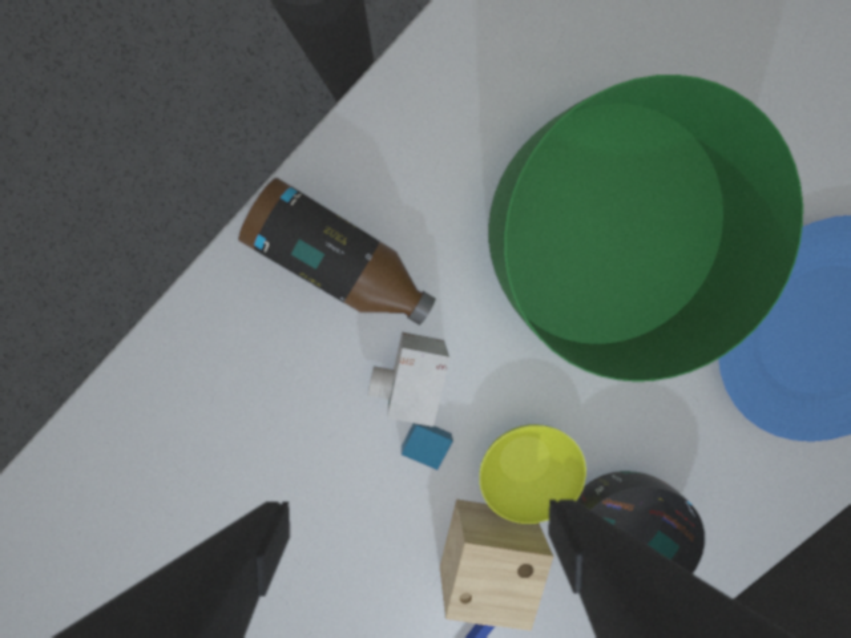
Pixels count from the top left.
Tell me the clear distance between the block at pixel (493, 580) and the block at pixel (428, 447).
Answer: 5.0 centimetres.
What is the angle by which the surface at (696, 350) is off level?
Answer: 89 degrees.
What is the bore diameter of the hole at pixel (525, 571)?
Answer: 1.7 centimetres.
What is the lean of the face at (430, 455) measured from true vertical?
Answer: 90 degrees.
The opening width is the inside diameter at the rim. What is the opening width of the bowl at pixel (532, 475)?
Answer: 10.5 centimetres.
